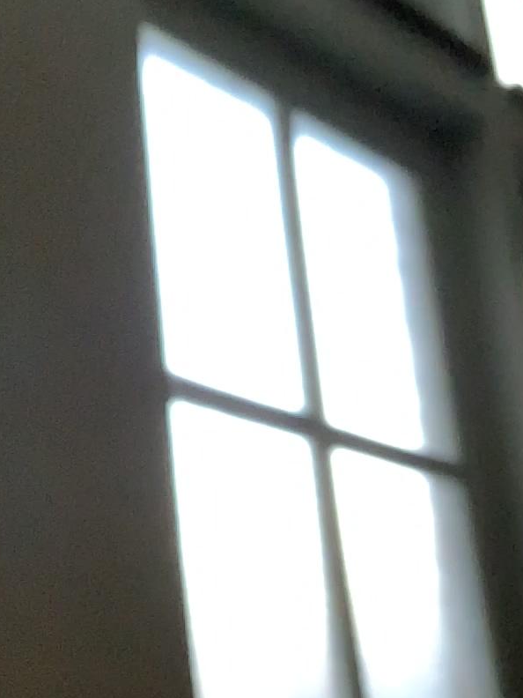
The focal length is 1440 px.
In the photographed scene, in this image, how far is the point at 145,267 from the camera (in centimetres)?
254

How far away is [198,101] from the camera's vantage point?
3363 mm

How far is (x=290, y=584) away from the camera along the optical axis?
3104mm

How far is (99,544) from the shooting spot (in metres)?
2.22

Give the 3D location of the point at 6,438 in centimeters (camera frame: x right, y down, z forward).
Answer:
(-38, 13, 213)

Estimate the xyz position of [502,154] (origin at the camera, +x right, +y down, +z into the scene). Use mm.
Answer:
(691, -560, 4286)

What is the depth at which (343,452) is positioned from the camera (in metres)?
3.55

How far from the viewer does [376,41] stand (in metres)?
3.82

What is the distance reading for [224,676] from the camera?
2.89m

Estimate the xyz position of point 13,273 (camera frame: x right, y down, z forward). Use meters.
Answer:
(-0.39, -0.12, 2.25)

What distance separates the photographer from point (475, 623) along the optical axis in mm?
3737

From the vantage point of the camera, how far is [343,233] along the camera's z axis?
3.78 metres
